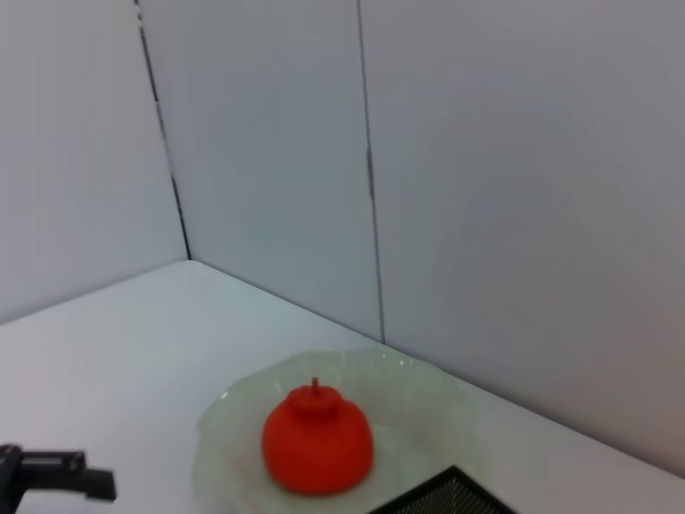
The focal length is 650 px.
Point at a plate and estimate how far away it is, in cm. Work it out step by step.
Location: (420, 411)
Edge pixels: (199, 441), (475, 424)
Span in pixels = √((475 − 199)² + (441 − 424)²) = 277 px
Physical span ≈ 21.1 cm
Depth = focal length × physical span ÷ span in pixels = 650 × 21.1 ÷ 277 = 49.5 cm
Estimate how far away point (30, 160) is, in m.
0.794
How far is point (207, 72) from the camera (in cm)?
75.4
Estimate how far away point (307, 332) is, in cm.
73.4
